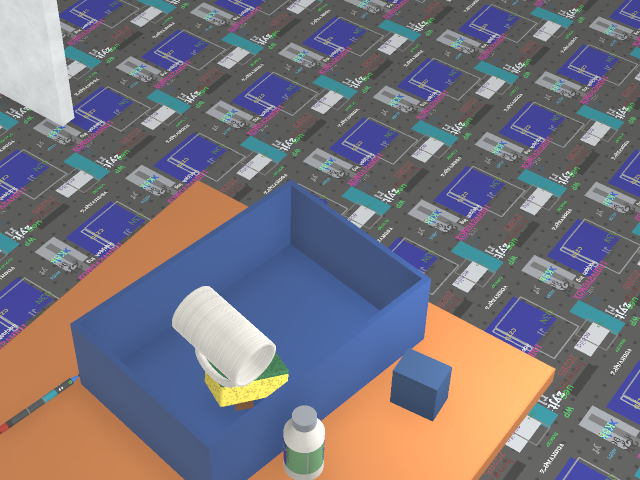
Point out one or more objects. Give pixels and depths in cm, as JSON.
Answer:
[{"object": "block", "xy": [420, 384], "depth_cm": 162.7}, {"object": "bottle", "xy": [304, 444], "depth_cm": 154.5}]

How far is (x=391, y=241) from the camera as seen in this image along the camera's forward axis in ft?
9.321

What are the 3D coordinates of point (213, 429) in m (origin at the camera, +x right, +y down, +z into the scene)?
(-0.135, 0.240, 1.645)

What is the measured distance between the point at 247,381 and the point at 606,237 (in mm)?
1495

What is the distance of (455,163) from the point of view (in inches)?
118.99

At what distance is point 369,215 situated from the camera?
289.6 cm

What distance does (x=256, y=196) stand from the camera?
2932mm

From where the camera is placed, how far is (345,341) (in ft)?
5.243

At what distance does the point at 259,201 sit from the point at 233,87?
4.840 feet

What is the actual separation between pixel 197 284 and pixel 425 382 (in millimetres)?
345

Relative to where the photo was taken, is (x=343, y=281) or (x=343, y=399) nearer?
(x=343, y=399)

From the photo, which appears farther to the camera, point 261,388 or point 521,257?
point 521,257

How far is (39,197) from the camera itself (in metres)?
2.917

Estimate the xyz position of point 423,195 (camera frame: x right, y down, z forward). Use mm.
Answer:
(235, -101, 2945)

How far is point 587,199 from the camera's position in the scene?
2.946 meters

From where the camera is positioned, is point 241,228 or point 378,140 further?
point 378,140

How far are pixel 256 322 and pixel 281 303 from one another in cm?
4.8

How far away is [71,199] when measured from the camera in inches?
114.74
